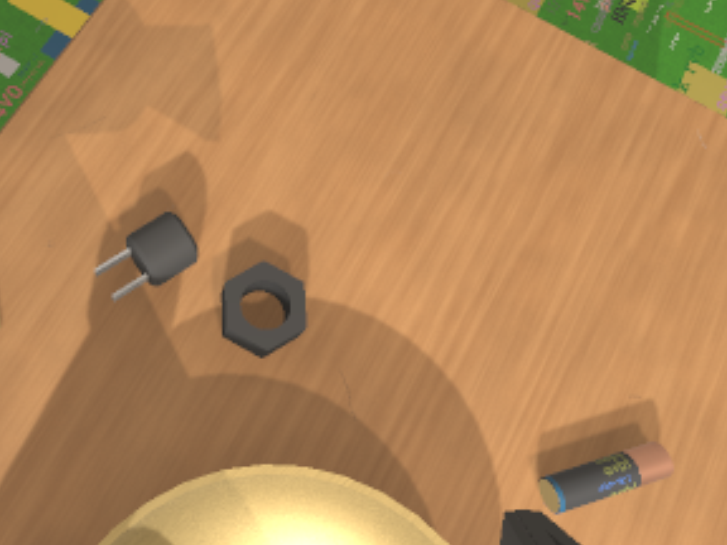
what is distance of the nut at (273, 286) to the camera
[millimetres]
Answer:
329
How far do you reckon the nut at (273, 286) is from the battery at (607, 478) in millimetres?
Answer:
147
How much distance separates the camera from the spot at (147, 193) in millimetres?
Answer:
338
